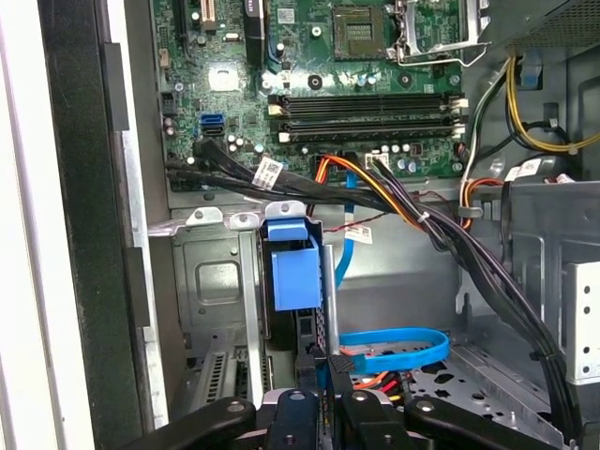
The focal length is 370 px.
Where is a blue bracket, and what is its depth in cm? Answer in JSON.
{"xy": [296, 267], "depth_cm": 16.3}
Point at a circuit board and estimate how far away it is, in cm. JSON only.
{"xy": [330, 42], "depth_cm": 29.5}
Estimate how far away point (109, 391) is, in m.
0.141
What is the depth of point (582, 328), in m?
0.178
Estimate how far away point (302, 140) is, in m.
0.287
